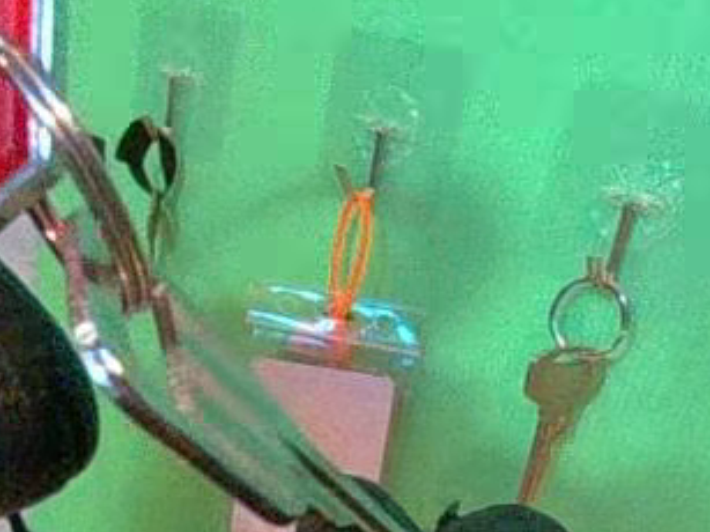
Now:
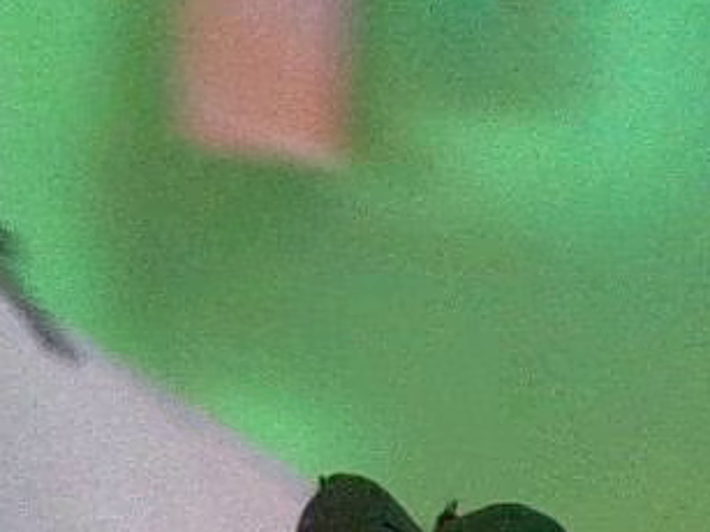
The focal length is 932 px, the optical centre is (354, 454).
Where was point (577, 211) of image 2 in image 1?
out of view
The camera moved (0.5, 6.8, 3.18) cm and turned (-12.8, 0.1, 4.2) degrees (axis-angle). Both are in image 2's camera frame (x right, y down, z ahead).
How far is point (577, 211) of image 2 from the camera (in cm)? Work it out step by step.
In image 1: out of view, so can't triangulate
Depth by eye ≈ 25.3 cm
